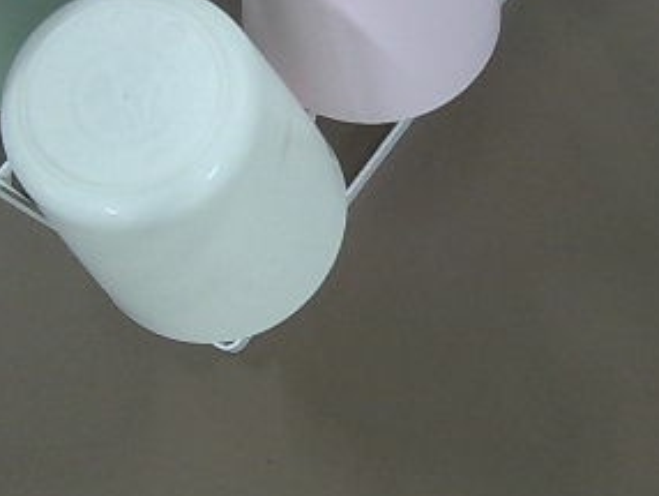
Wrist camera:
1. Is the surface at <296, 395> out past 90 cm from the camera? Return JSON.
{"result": false}
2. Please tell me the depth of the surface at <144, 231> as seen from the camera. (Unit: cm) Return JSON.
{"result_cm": 23}
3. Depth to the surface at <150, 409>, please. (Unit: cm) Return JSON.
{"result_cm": 37}
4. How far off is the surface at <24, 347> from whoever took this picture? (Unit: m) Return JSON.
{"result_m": 0.38}
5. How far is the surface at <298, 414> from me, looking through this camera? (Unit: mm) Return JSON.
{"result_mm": 371}
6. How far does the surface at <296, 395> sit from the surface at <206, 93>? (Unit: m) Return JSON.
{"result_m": 0.17}
